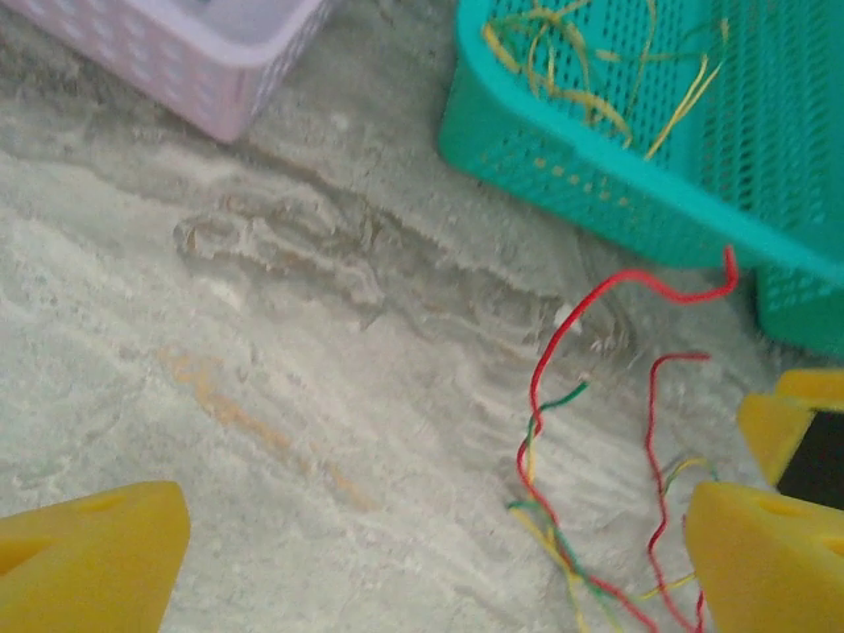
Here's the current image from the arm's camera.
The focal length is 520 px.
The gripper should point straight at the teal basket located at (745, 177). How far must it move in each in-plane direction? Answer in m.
Shift it 0.213 m to the right and 0.007 m up.

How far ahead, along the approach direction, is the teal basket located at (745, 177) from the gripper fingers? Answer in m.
Something like 0.292 m.

